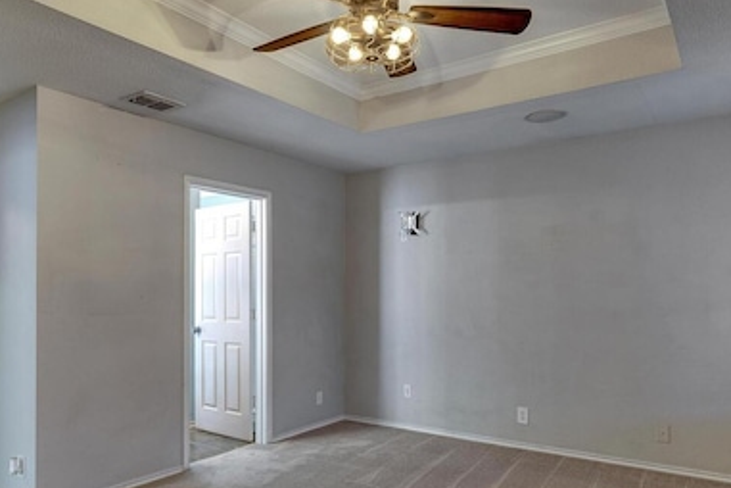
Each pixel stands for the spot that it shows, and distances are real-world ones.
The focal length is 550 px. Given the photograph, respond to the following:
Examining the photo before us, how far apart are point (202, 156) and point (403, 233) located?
6.38 feet

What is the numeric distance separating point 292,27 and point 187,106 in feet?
2.96

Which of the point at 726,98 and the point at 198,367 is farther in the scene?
the point at 198,367

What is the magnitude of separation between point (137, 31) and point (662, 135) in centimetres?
346

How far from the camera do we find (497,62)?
357 centimetres

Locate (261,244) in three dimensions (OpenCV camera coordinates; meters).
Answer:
(-0.89, 0.02, 4.67)

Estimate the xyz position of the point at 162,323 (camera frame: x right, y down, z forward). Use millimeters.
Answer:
(-1419, 564, 3773)

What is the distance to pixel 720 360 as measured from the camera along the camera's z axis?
12.1 feet

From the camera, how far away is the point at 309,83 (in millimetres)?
3772

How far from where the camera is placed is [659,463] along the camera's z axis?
150 inches

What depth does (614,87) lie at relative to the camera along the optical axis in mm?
3270

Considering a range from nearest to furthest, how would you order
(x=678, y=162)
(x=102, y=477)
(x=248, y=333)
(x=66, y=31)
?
(x=66, y=31) < (x=102, y=477) < (x=678, y=162) < (x=248, y=333)

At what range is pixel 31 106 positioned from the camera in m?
3.23

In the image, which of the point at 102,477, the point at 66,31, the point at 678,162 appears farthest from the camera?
the point at 678,162

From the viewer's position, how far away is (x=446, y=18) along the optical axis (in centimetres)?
235

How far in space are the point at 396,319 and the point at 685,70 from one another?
301 centimetres

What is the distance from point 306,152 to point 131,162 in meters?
1.53

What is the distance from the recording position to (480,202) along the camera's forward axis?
474 cm

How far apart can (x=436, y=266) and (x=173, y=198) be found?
2.30 meters

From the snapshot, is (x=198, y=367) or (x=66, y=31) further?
(x=198, y=367)

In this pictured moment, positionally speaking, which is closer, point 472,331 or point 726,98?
point 726,98

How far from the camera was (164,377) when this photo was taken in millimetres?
3749

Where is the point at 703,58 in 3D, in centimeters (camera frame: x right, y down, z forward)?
(170, -92, 289)
